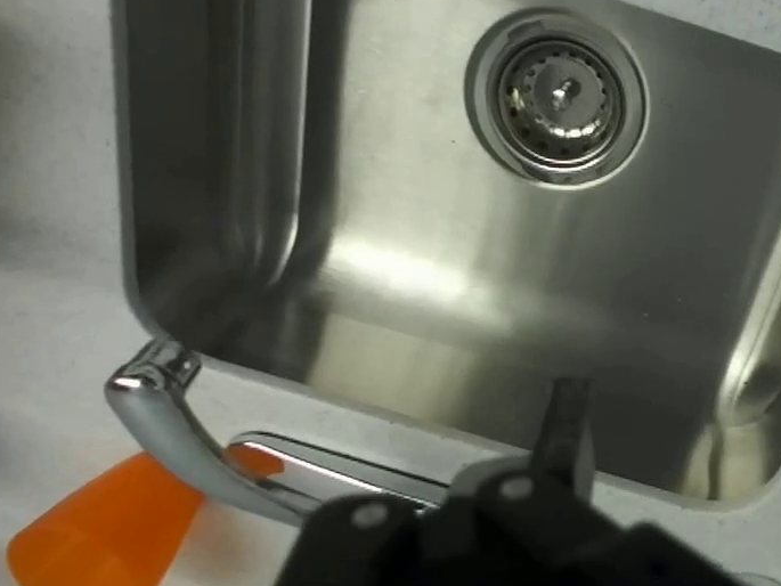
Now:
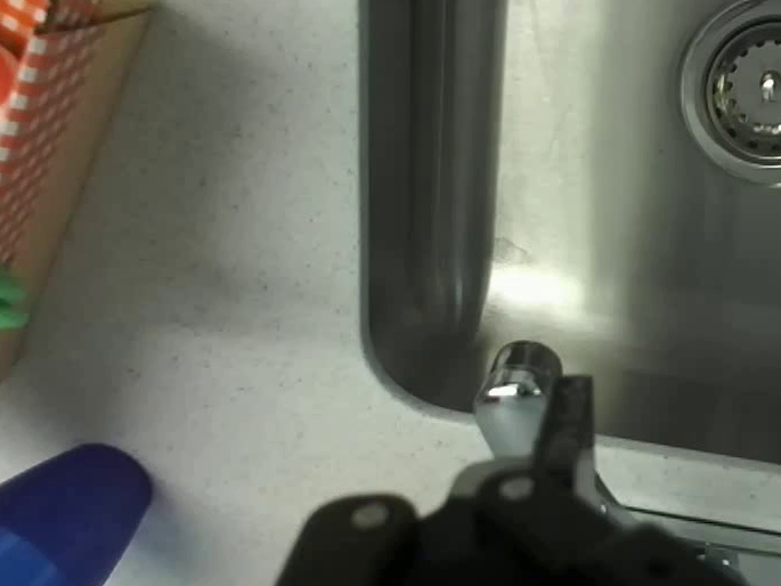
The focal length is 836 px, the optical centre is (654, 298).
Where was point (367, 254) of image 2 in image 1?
[131, 215]
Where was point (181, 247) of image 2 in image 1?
out of view
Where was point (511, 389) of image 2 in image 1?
[135, 381]
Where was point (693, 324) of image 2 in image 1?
[477, 298]
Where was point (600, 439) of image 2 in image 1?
[338, 399]
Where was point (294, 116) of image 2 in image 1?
[57, 89]
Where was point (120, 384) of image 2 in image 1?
out of view
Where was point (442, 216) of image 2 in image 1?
[243, 174]
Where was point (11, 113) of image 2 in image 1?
out of view
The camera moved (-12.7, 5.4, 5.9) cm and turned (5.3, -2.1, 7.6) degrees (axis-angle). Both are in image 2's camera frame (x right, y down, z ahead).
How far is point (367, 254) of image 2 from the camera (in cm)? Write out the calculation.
Same point in image 1: (131, 215)
Lens distortion: small
Without the rotation = (131, 215) rotated by (-5.3, 2.1, -7.6) degrees = (172, 360)
Disparity in x = 172 - 367 = -195 px
Pixels from centre = 172 - 654 = -482 px
Depth = (focal length * move right - pixels from centre * move ahead) / disparity = (836 * (-12.7) - (-482) * 5.9) / (-195) = (-10617.2 - (-2843.8)) / (-195) = -7773.4 / (-195) = 39.9 cm
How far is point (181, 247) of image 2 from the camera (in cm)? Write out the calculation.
Same point in image 1: out of view, so can't triangulate
Depth by eye ~ 39.6 cm
